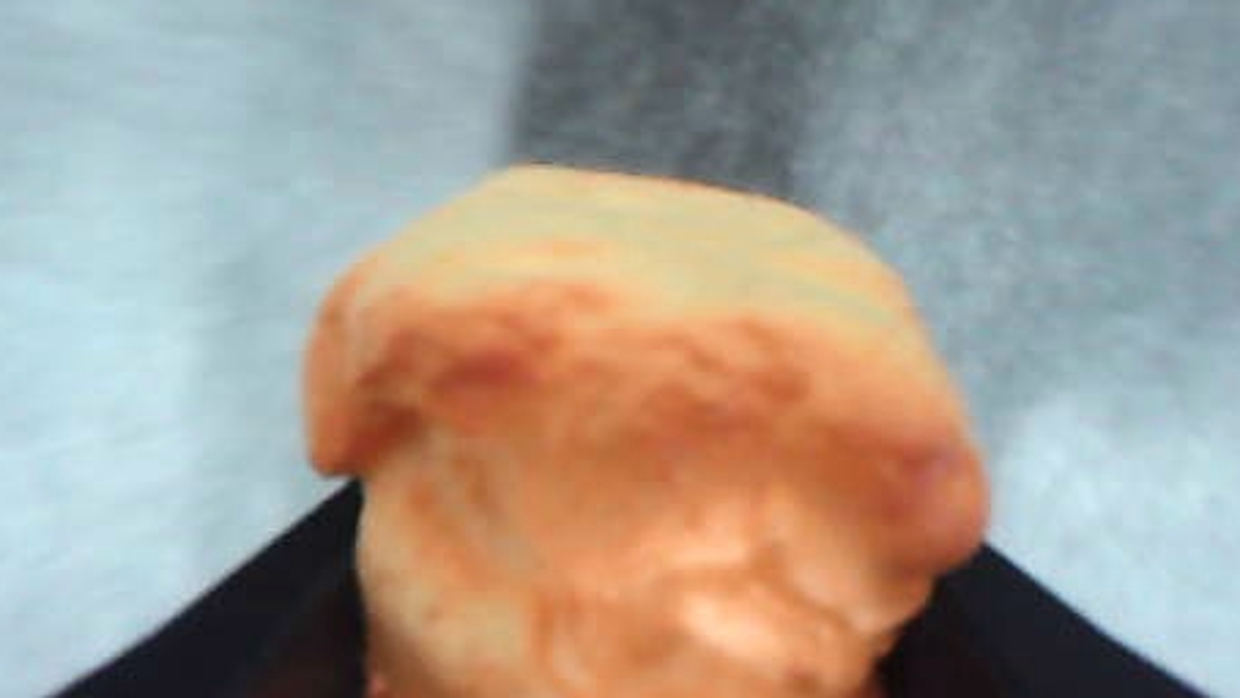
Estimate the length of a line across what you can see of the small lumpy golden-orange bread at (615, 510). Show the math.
Physical span ≈ 4.5 cm
Edges: (365, 510), (984, 510)
Span in the image = 984 − 365 = 619 px
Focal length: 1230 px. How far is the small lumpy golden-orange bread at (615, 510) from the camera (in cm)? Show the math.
Distance = focal length × physical span ÷ span in the image = 1230 × 4.5 ÷ 619 = 8.9 cm
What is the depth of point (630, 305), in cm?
8.9
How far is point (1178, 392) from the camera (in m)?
0.132
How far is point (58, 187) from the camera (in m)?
0.142
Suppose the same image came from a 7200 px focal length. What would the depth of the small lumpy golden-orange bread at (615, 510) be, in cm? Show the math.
Distance = focal length × physical span ÷ span in the image = 7200 × 4.5 ÷ 619 = 52.3 cm
